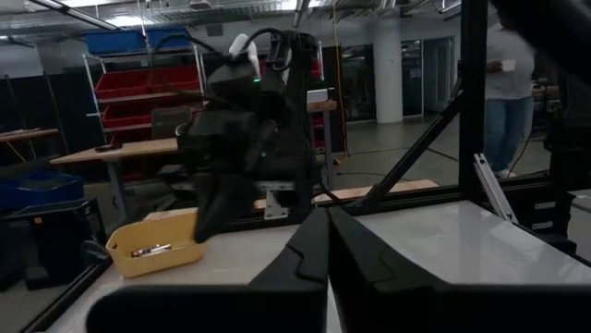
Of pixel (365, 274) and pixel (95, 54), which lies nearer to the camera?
pixel (365, 274)
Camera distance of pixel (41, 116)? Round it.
12 ft
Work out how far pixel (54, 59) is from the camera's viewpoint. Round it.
13 ft
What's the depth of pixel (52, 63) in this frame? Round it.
13 ft
